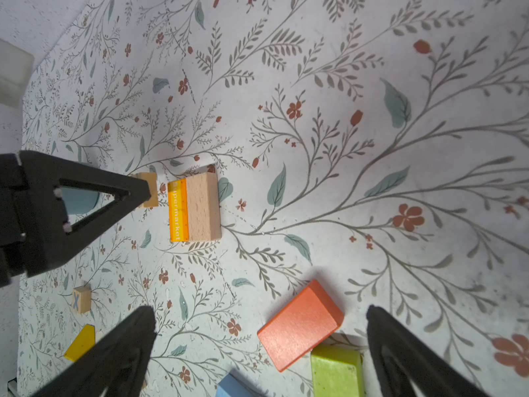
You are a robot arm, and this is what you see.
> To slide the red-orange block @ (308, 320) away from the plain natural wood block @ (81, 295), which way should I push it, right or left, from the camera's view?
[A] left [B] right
[B] right
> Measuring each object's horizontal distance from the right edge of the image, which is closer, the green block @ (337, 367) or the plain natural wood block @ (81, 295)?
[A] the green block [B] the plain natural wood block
[A] the green block
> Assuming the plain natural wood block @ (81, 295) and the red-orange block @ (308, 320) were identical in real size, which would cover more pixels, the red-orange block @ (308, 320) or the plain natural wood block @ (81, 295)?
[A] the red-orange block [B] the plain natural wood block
[A] the red-orange block
